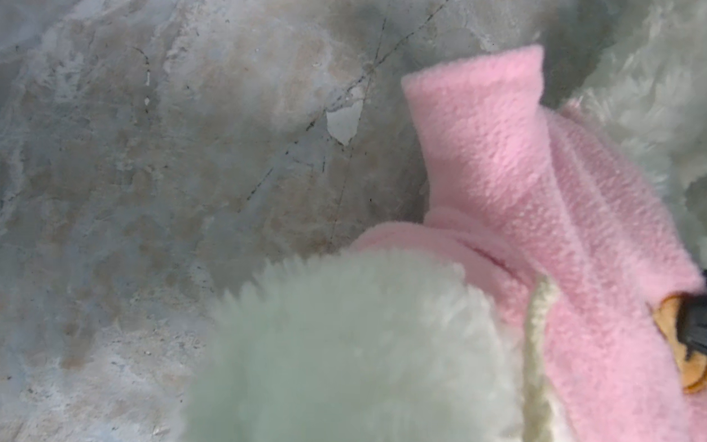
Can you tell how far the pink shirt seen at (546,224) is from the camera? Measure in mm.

102

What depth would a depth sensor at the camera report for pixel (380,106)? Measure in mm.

181

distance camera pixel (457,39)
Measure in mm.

189

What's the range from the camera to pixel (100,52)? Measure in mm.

162

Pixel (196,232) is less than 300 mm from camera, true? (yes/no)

Yes

